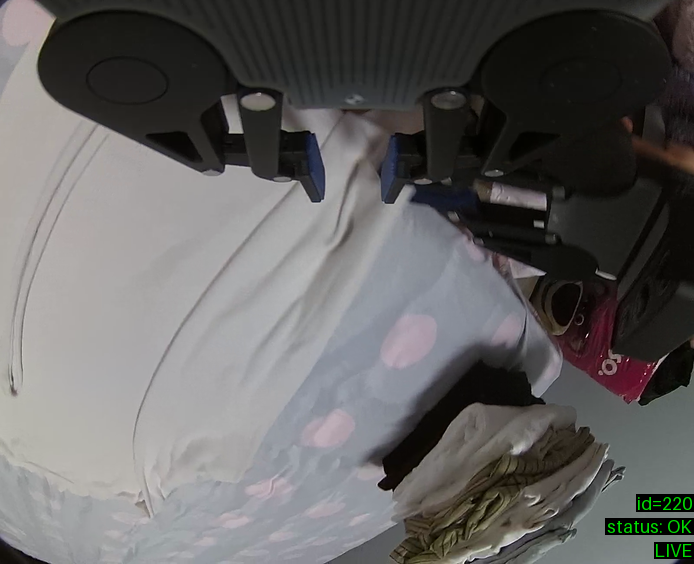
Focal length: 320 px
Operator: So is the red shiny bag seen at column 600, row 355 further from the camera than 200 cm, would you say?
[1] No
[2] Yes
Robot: 1
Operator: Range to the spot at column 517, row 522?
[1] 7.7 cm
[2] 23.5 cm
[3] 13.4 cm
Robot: 2
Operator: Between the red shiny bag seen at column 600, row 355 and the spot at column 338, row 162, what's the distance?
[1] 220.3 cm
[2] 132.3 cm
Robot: 2
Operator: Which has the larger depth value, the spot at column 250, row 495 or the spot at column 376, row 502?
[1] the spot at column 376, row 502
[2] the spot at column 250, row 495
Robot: 1
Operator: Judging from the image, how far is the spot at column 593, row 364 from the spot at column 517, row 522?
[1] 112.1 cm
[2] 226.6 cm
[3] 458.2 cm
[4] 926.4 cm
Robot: 1
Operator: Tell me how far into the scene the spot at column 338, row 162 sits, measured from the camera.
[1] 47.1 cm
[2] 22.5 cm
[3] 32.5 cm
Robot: 2
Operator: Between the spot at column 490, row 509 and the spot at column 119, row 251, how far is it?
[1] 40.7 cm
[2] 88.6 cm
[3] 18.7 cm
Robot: 1
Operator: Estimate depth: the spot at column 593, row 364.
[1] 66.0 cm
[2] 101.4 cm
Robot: 2
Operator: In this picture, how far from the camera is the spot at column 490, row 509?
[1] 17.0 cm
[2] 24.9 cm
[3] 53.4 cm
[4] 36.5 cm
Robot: 2
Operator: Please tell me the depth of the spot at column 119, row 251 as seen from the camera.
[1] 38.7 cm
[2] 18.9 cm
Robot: 2
